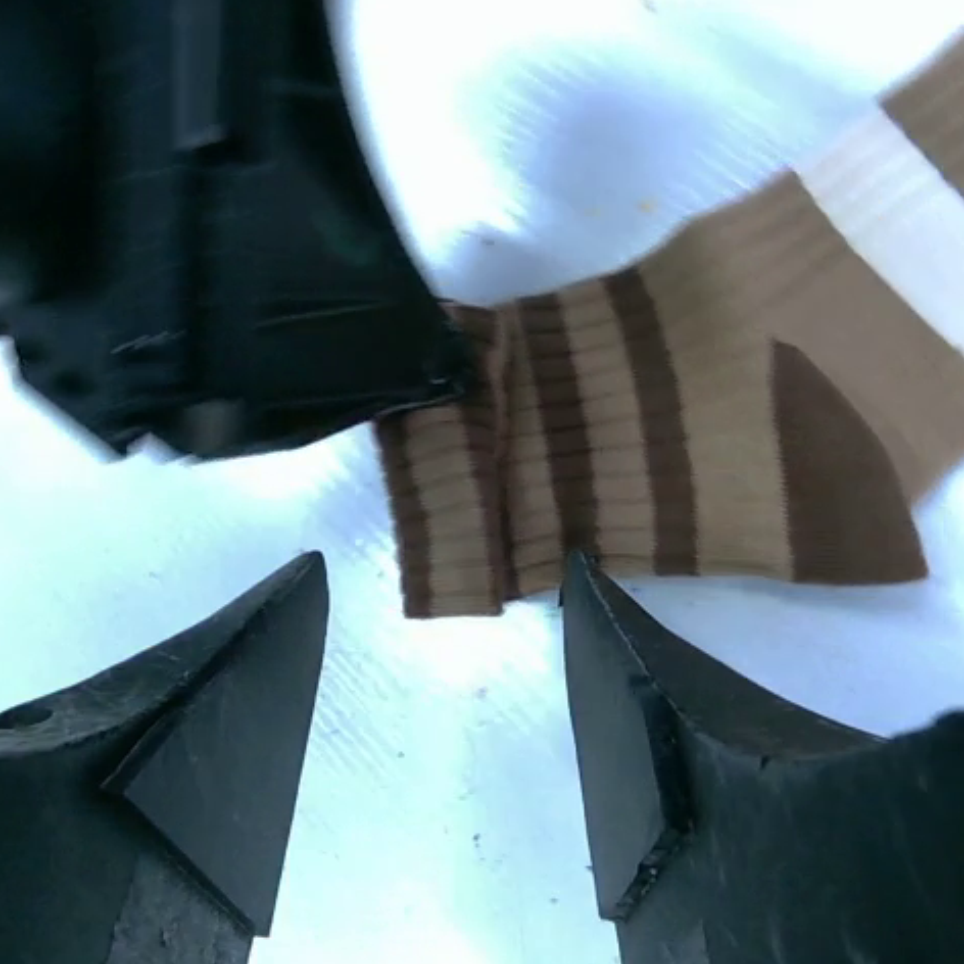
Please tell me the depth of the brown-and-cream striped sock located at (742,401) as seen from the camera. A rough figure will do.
18 centimeters.

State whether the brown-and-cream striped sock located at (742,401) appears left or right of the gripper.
Right.

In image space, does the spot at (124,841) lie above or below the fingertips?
Below.

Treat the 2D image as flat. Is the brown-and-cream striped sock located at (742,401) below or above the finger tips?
Above.

